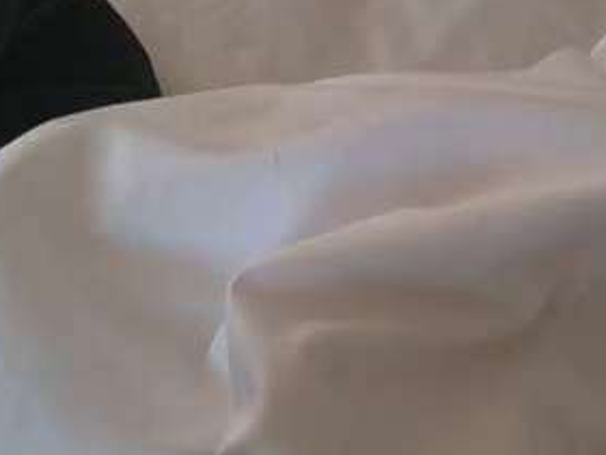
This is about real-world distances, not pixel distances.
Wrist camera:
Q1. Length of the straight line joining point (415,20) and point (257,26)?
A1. I'd say 12 centimetres.

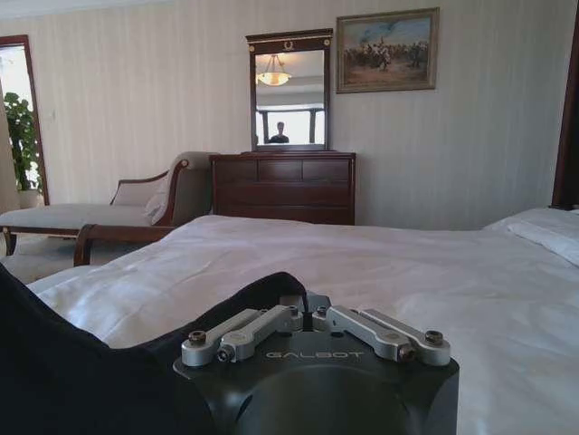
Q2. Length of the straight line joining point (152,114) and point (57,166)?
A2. I'd say 125 centimetres.

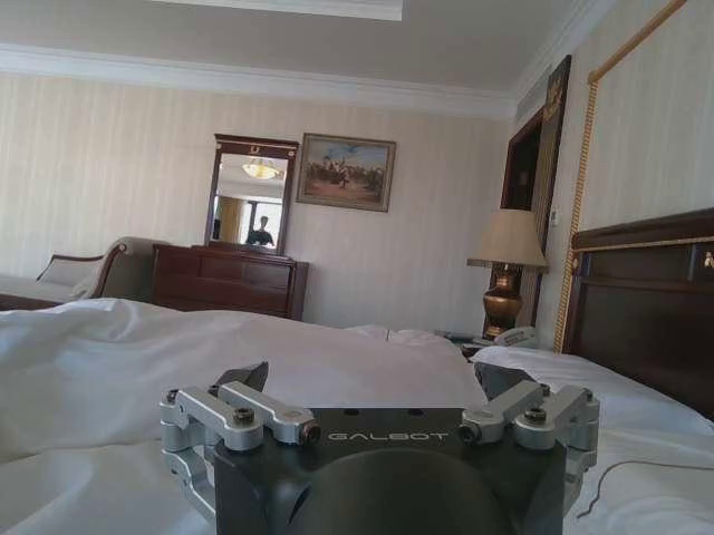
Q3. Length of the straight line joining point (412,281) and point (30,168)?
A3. I'd say 363 centimetres.

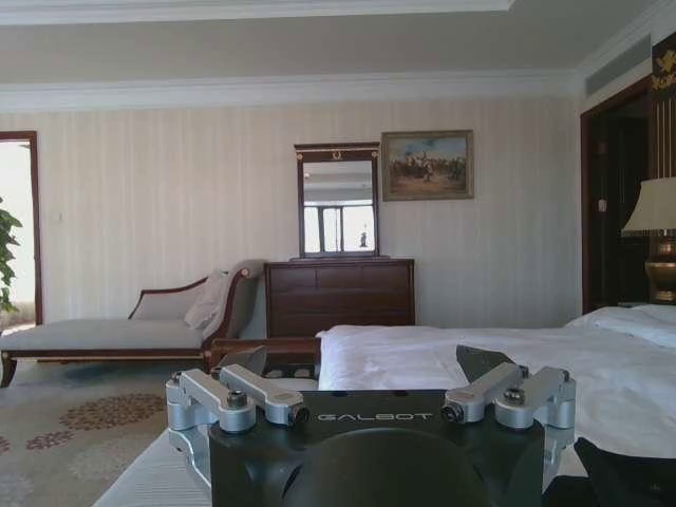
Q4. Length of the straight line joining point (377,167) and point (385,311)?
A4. I'd say 128 centimetres.

